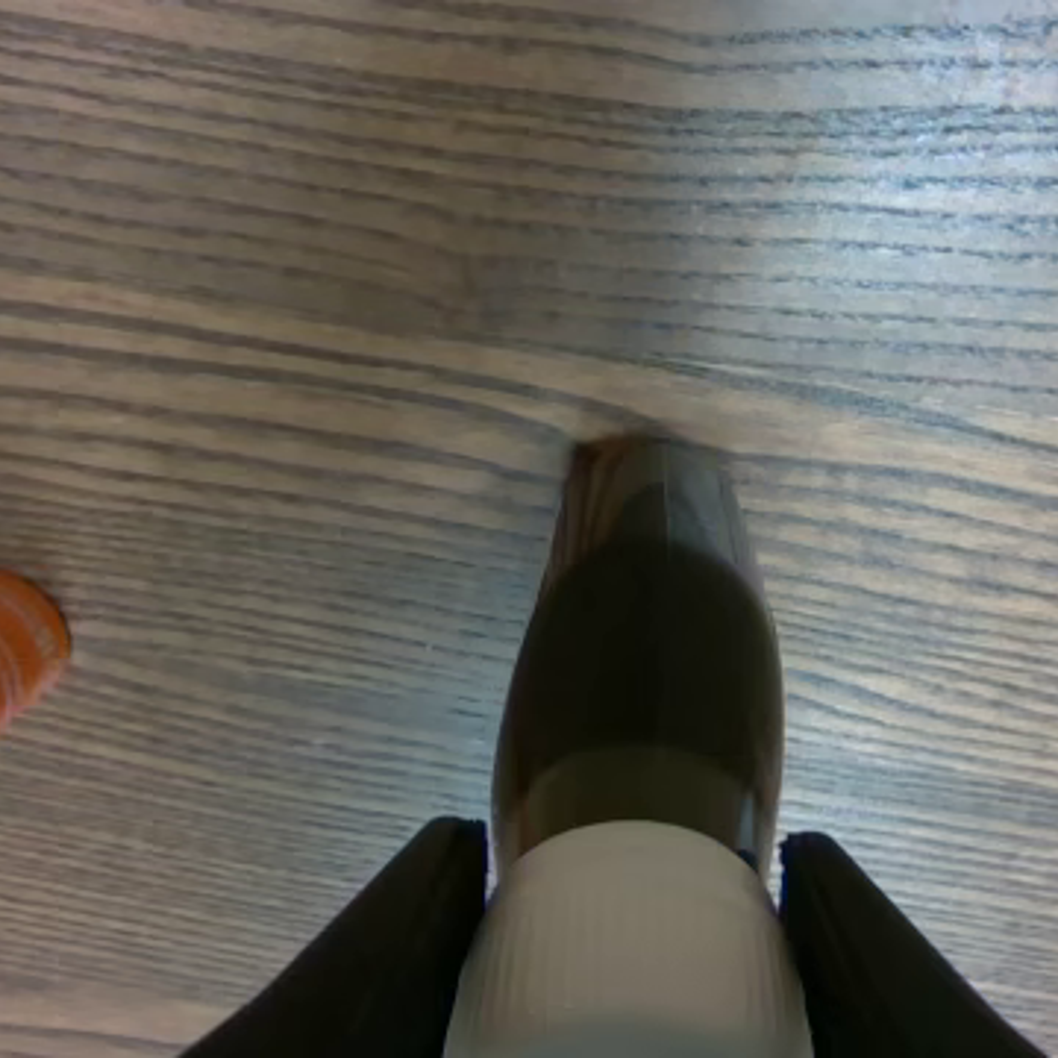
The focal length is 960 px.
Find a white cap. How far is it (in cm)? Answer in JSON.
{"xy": [627, 965], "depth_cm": 6.7}
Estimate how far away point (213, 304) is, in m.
0.161
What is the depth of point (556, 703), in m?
0.097
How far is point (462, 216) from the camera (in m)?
0.154
